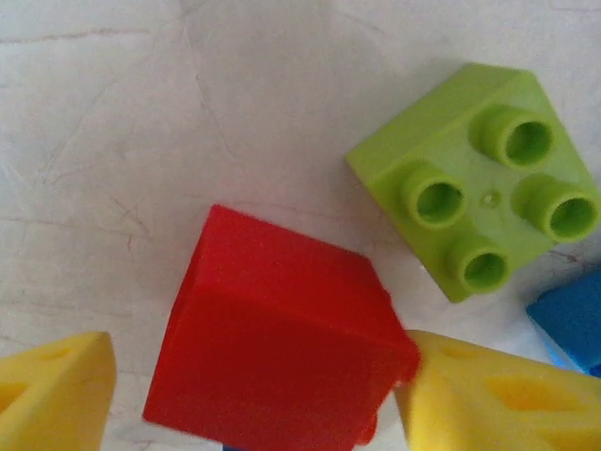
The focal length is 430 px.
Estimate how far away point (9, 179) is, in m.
0.093
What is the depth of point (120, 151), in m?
0.091
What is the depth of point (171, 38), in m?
0.083
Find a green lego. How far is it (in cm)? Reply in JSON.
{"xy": [476, 172], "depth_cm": 7.1}
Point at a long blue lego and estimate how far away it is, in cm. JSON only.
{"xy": [569, 315], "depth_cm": 9.1}
